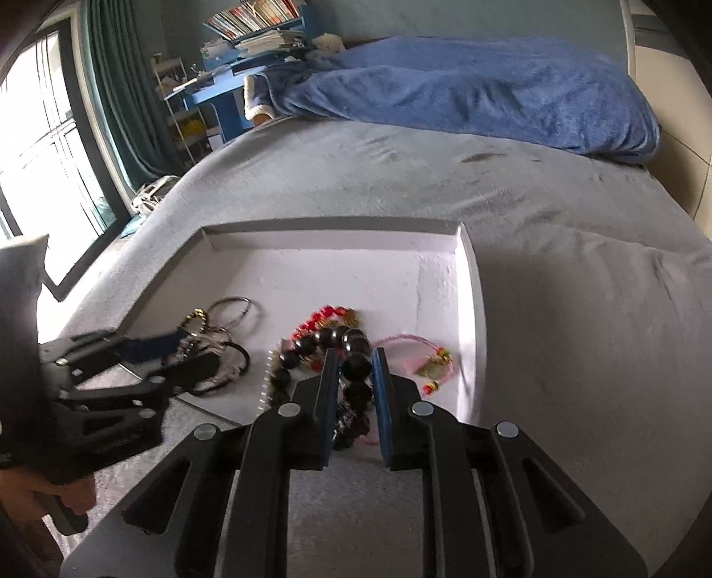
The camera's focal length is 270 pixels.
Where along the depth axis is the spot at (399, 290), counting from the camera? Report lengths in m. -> about 0.219 meters
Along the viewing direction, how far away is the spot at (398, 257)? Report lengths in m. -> about 0.244 meters
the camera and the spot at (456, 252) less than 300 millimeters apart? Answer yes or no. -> yes
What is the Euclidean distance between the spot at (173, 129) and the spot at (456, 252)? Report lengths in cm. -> about 215.7 centimeters
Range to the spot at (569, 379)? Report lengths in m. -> about 0.141 meters
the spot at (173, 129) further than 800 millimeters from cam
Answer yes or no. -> yes
